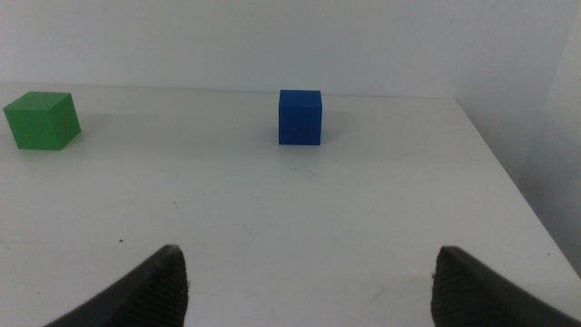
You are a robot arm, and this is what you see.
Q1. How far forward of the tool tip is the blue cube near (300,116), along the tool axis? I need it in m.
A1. 0.363 m.

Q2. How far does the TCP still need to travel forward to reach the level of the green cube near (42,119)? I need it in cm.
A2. 34.0 cm.

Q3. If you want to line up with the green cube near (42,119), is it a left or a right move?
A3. Left.

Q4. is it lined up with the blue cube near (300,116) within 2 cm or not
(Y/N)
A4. N.

